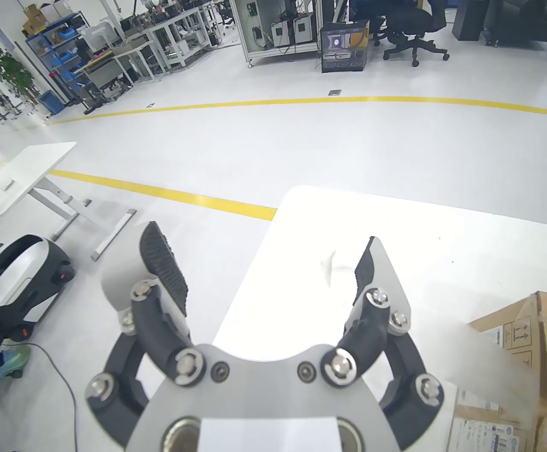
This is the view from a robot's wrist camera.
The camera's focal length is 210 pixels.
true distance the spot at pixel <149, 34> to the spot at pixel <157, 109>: 1.69m
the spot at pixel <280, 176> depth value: 1.49m
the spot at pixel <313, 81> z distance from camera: 2.18m
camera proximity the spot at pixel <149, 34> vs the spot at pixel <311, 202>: The spot at pixel <311, 202>
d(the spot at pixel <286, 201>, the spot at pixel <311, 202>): 0.07m
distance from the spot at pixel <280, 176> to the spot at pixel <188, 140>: 1.21m
